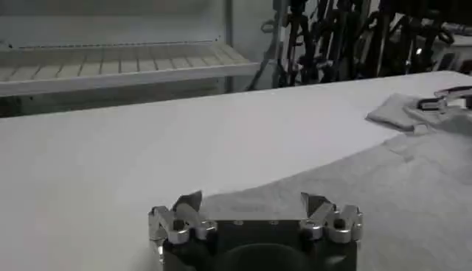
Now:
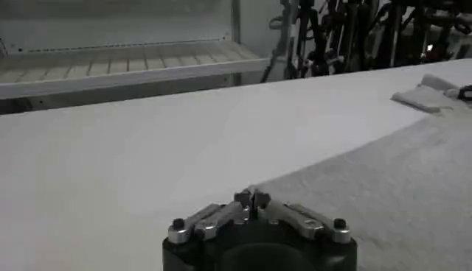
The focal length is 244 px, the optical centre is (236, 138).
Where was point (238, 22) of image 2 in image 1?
[231, 25]
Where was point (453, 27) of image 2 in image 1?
[437, 37]
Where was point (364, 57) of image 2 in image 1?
[353, 62]
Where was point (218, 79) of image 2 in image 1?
[210, 80]
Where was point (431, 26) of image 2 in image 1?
[417, 36]
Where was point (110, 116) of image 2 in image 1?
[102, 123]
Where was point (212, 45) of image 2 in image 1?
[205, 47]
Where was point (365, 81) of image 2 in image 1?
[348, 91]
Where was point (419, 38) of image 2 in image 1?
[405, 46]
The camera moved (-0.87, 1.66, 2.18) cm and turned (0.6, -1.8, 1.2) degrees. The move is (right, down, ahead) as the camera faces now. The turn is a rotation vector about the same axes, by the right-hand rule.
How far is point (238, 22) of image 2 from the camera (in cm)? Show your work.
Same point in image 1: (231, 25)
Lens distortion: small
Without the rotation = (231, 25) rotated by (-0.6, 1.8, -1.2) degrees = (236, 28)
Parallax in y = 28 - 22 = 6 px, too small to triangulate
Estimated depth ~ 113.8 cm
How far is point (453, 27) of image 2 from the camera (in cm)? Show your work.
Same point in image 1: (437, 37)
Lens distortion: small
Without the rotation = (437, 37) rotated by (-0.6, 1.8, -1.2) degrees = (447, 33)
Parallax in x = 447 - 453 = -6 px, too small to triangulate
Estimated depth ~ 123.9 cm
